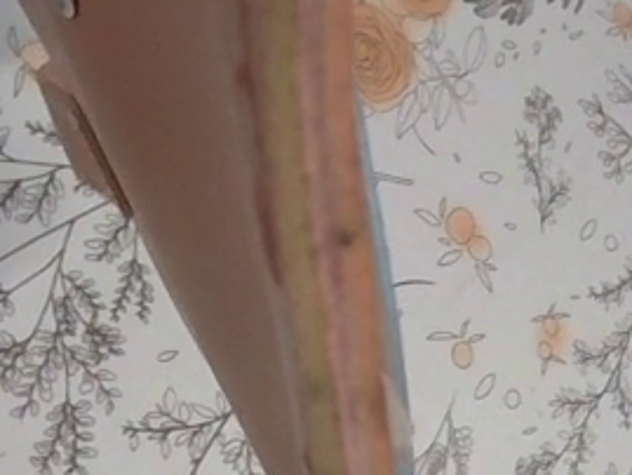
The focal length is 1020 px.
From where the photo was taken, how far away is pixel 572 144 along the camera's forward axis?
36.9cm

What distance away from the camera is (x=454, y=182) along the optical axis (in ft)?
1.097

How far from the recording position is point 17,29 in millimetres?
270

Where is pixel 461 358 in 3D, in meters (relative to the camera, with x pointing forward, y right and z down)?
(0.316, 0.046, 0.037)

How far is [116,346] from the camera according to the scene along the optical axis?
0.855 ft

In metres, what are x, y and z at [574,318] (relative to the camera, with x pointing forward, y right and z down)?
(0.345, 0.089, 0.028)

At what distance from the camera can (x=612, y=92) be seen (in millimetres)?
389

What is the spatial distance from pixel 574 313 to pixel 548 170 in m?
0.052

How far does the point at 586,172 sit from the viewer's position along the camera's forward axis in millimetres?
368

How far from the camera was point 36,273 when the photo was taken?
25.5 cm

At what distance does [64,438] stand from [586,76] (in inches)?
9.39

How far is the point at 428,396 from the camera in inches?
12.04

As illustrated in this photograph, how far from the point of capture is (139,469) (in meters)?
0.255

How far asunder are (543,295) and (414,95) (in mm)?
80

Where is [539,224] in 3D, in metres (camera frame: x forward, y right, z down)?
(0.349, 0.078, -0.005)
